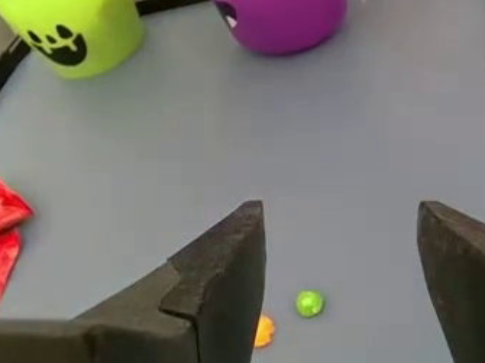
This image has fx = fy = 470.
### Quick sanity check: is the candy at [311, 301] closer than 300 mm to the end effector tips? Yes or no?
yes

